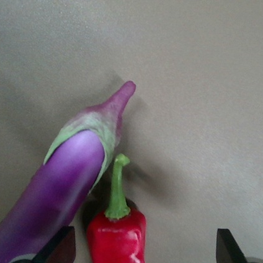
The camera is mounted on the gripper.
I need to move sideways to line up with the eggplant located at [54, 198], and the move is 51 mm left.
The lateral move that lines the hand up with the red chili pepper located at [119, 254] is 18 mm left.
